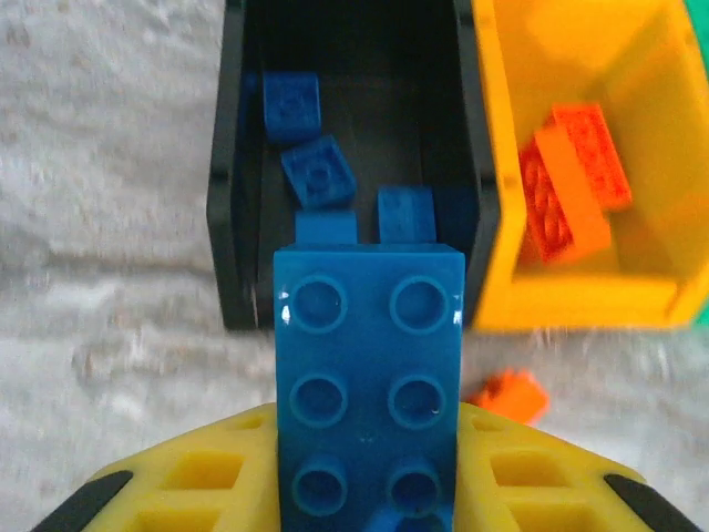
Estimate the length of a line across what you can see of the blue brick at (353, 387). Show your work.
Real size ≈ 2.9 cm
Endpoints: (277, 387), (459, 387)
Size in pixels = 459 - 277 = 182 px
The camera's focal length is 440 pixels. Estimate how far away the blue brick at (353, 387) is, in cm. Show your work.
Depth = focal length × real size / size in pixels = 440 × 2.9 / 182 = 7.0 cm
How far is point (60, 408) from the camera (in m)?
0.213
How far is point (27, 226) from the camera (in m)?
0.237
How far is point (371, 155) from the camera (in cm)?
27.0
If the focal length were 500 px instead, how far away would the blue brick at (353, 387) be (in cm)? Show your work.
Depth = focal length × real size / size in pixels = 500 × 2.9 / 182 = 8.0 cm
